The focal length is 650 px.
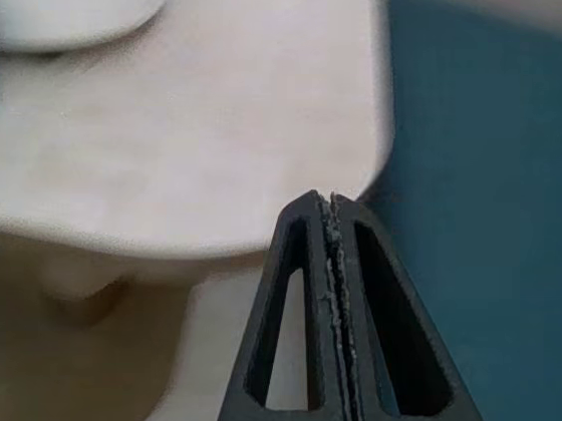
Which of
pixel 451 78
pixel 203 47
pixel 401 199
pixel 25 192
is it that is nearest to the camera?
pixel 25 192

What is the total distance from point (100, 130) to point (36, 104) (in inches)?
1.75

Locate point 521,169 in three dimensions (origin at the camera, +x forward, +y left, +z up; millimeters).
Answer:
(937, -343, 57)

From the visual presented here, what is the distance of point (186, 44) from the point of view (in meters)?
0.470

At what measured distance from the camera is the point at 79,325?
3.636 ft

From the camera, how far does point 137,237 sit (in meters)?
0.329

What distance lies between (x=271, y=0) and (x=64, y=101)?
0.216 metres

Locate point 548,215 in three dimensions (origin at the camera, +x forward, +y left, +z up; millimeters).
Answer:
(871, -357, -7)

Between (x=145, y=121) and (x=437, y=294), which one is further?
(x=437, y=294)

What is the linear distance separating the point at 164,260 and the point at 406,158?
642 mm

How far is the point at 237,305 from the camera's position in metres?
1.204

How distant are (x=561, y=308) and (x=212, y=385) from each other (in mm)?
585

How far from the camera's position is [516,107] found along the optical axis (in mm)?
1060

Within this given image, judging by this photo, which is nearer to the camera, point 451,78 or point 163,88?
point 163,88

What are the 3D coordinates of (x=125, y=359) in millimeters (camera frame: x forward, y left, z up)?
(1076, 264, -254)

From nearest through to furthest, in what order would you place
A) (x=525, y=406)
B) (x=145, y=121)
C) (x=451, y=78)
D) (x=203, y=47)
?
1. (x=145, y=121)
2. (x=203, y=47)
3. (x=525, y=406)
4. (x=451, y=78)

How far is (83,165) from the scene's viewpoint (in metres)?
0.358

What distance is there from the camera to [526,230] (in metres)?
0.844

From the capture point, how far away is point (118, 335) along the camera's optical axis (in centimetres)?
110.6

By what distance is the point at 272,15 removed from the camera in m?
0.520

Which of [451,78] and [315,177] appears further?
[451,78]

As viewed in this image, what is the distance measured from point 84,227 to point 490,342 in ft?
1.691

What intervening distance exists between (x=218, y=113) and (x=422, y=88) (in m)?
0.709
